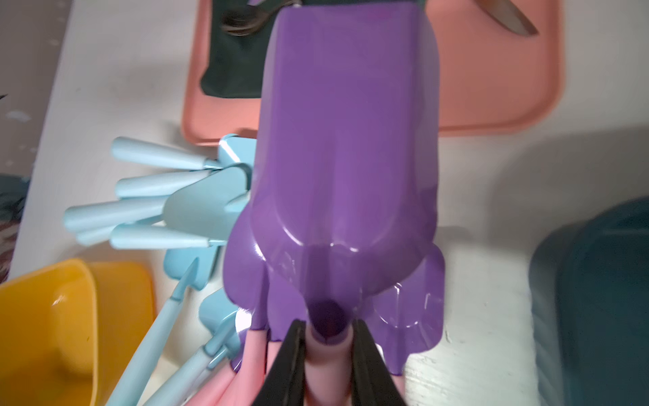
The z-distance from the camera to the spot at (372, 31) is 7.8cm.
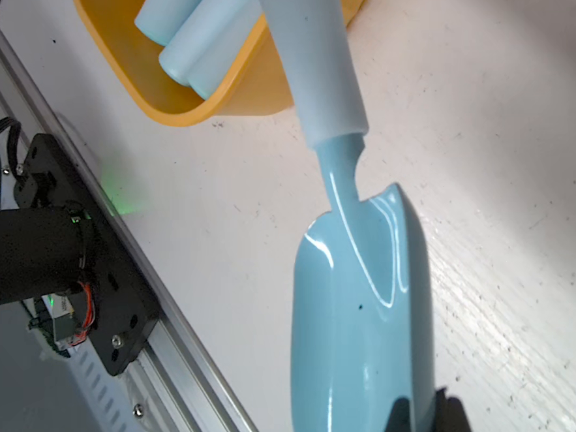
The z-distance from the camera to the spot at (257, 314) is 30.5cm.
